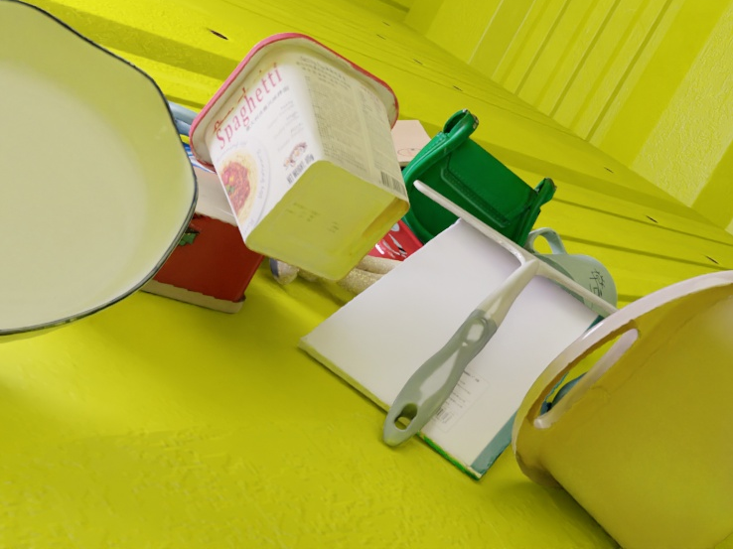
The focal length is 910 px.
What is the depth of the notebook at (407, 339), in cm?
65.8
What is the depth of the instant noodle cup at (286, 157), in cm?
58.0
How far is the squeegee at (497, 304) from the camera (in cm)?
63.2
